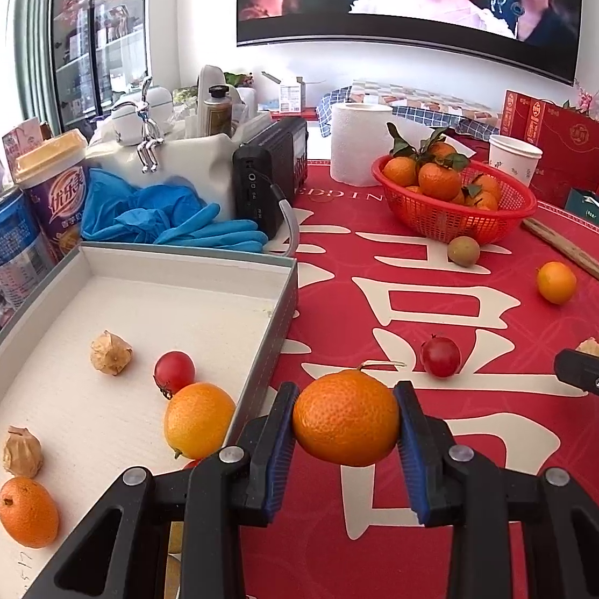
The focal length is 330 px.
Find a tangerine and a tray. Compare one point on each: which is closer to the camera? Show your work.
Tangerine: pixel (345, 415), depth ≈ 9.4 cm
Tray: pixel (225, 308), depth ≈ 21.7 cm
Depths: 9.4 < 21.7
Closer: tangerine
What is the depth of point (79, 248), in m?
0.218
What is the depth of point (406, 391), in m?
0.110
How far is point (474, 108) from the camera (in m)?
1.302
